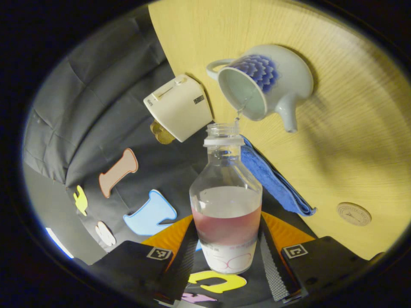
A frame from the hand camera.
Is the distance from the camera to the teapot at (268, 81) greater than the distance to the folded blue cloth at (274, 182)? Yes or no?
no

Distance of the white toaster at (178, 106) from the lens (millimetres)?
357

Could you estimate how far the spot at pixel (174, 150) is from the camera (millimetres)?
569

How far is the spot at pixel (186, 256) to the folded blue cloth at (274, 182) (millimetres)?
400

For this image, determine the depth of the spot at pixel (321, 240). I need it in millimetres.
49

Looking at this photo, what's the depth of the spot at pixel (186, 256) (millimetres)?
73

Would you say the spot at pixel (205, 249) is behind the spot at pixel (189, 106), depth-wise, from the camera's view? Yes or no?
no

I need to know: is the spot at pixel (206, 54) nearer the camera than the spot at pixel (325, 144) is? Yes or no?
no

